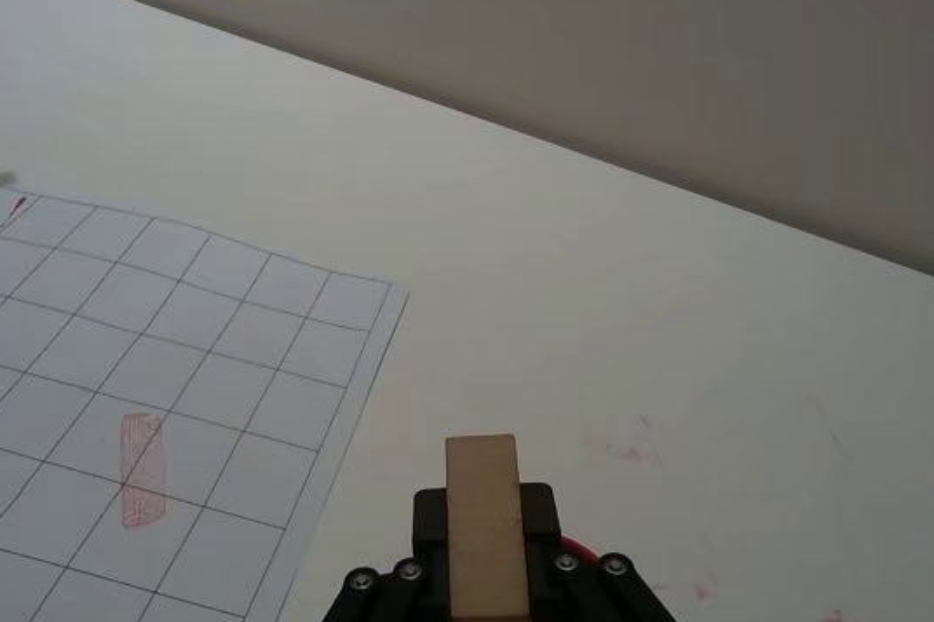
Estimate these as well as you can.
Side to side, the width of the small red rectangle at (138, 473) is about 1.4cm.
The small red rectangle at (138, 473) has a depth from the camera of 22.1cm.
The 3D distance between the small red rectangle at (138, 473) and the gridded paper at (121, 366) comes to 4.4cm.
